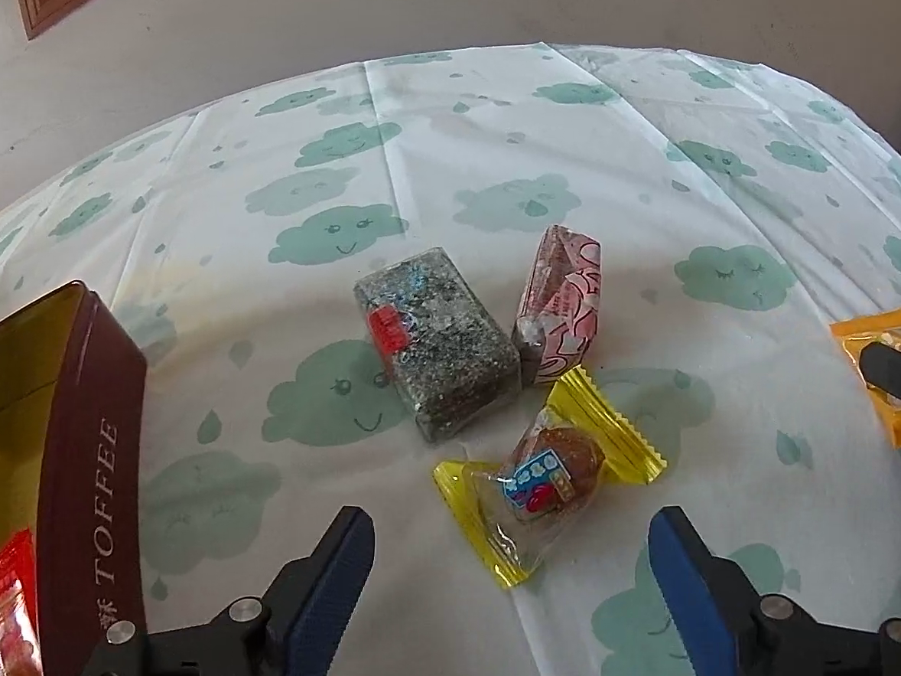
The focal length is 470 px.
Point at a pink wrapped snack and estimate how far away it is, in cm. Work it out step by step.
Pixel: (564, 300)
Opposite edges: (521, 299), (597, 318)
Span in pixels = √((597 − 521)² + (318 − 299)²) = 78 px
True span ≈ 2.5 cm
Depth = focal length × true span ÷ span in pixels = 470 × 2.5 ÷ 78 = 15.1 cm
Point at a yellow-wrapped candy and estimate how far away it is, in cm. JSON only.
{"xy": [548, 476], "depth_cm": 12.4}
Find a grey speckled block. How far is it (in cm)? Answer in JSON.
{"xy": [434, 354], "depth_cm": 13.9}
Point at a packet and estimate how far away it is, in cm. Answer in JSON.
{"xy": [892, 338], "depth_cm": 15.9}
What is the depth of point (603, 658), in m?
0.12
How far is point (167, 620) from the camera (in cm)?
11.1
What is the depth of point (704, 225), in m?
0.22
